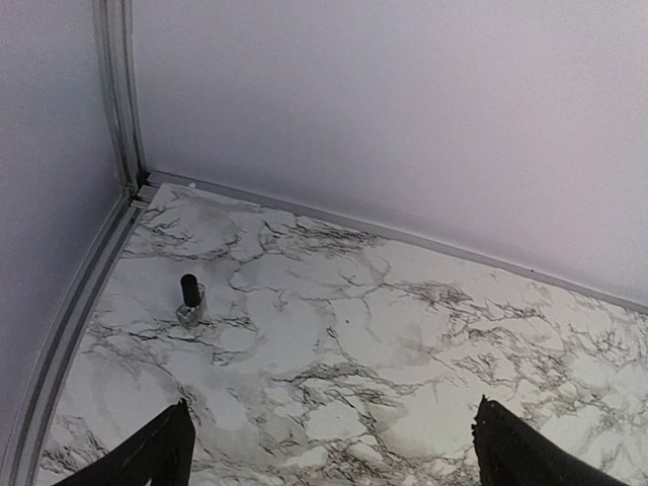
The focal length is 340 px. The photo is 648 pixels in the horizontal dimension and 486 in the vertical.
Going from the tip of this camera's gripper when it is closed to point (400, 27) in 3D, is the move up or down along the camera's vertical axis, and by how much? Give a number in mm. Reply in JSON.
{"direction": "up", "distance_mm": 261}

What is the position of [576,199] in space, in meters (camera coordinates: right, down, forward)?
(0.344, -0.070, 0.389)

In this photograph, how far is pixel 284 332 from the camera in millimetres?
341

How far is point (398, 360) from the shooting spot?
0.35 metres

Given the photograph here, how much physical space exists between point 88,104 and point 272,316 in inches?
12.29

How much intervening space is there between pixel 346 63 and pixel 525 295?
0.41 m

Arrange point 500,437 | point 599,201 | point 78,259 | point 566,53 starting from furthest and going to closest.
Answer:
1. point 599,201
2. point 78,259
3. point 566,53
4. point 500,437

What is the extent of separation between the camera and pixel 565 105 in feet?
0.97

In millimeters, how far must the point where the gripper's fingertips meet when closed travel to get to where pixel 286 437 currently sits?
224

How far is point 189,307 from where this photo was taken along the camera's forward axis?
0.30m

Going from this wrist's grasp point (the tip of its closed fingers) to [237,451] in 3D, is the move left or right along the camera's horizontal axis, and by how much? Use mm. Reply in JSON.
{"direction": "left", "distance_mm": 83}

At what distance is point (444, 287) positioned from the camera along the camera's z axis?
0.43 metres

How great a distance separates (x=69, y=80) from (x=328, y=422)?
422 mm

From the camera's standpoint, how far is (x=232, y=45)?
0.974ft

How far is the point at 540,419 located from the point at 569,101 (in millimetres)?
383

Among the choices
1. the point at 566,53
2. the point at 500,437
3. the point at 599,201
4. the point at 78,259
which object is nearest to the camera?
the point at 500,437

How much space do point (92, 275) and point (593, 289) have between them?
80.2 cm

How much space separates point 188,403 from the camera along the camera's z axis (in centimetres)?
27.4

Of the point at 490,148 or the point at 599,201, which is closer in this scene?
the point at 490,148

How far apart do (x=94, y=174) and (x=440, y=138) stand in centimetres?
41.3

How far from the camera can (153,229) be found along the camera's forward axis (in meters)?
0.37

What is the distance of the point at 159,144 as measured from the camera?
40.2cm

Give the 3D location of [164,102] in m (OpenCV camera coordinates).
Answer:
(-0.200, -0.178, 0.354)

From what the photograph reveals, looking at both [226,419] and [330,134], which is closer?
[226,419]

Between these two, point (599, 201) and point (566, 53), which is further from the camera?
point (599, 201)

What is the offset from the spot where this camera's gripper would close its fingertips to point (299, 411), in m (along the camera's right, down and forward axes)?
(-0.030, 0.099, 0.204)

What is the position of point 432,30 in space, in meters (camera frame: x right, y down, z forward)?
(0.096, -0.206, 0.267)
